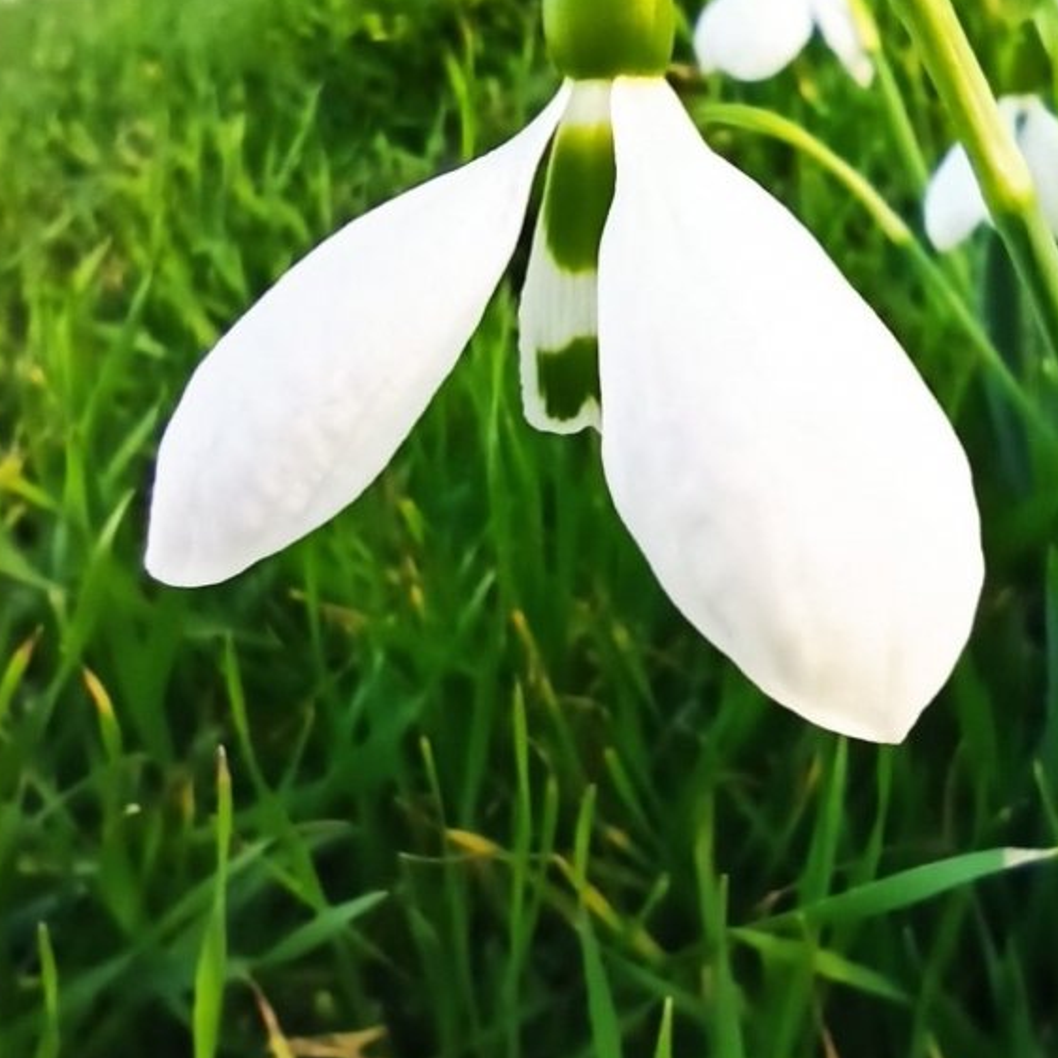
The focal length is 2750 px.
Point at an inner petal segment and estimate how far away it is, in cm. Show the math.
Pixel: (568, 272)
Endpoints: (553, 430), (587, 80)
Span in the image = √((587 - 553)² + (430 - 80)²) = 352 px
Actual span ≈ 1.2 cm
Distance from the camera = focal length × actual span / span in the image = 2750 × 1.2 / 352 = 9.4 cm
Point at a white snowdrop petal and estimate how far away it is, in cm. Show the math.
Pixel: (776, 442)
Endpoints: (617, 85), (906, 730)
Span in the image = √((906 - 617)² + (730 - 85)²) = 707 px
Actual span ≈ 2.0 cm
Distance from the camera = focal length × actual span / span in the image = 2750 × 2.0 / 707 = 7.8 cm
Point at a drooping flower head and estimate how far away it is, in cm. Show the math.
Pixel: (628, 355)
Endpoints: (357, 219), (975, 581)
Span in the image = √((975 - 357)² + (581 - 219)²) = 716 px
Actual span ≈ 2.2 cm
Distance from the camera = focal length × actual span / span in the image = 2750 × 2.2 / 716 = 8.4 cm
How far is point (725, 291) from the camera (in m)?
0.08
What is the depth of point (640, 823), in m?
0.14
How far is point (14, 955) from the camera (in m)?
0.14
